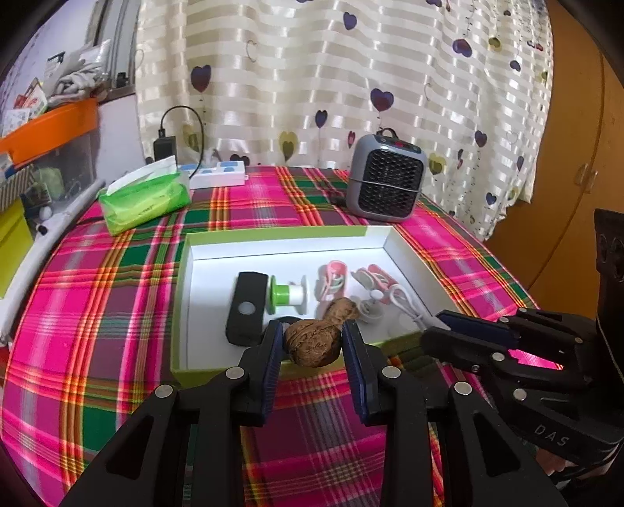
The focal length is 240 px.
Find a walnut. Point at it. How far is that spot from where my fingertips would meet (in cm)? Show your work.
Where the fingertips would meet: at (311, 327), depth ≈ 13.1 cm
Walnut: at (312, 342), depth ≈ 10.9 cm
Ahead = object depth - fingertip depth = 10.9 - 13.1 = -2.2 cm
Right of the fingertips ≈ 0.1 cm
Down from the fingertips ≈ 0.1 cm
Total distance = √(ahead² + right² + down²) = √((-2.2)² + 0.1² + 0.1²) = 2.2 cm
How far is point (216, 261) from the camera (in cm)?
24.2
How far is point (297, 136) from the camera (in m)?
0.490
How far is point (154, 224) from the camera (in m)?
0.279
